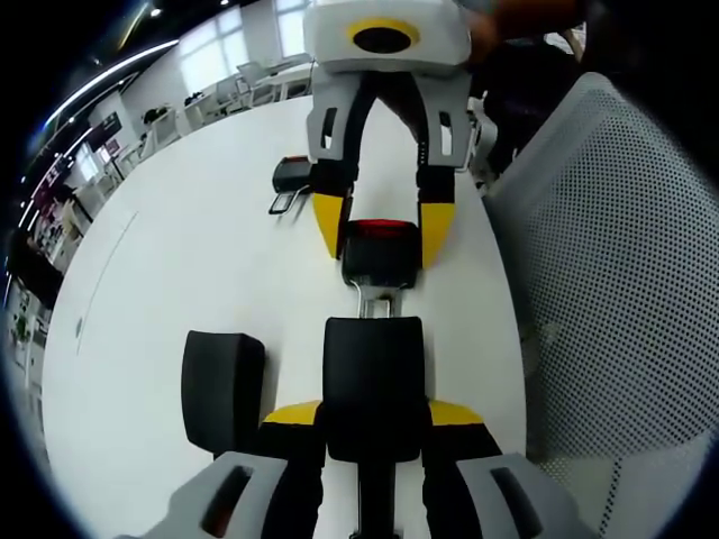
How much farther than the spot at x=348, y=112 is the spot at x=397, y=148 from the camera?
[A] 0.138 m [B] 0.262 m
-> [A]
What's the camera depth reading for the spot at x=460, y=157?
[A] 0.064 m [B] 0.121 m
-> [B]
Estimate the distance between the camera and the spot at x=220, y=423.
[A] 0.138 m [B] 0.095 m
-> [B]
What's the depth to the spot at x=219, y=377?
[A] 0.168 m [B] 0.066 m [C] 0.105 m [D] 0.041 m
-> [C]
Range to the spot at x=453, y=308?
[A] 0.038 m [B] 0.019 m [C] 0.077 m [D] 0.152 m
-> [D]
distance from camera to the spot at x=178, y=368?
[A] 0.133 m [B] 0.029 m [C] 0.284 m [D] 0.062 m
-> [A]
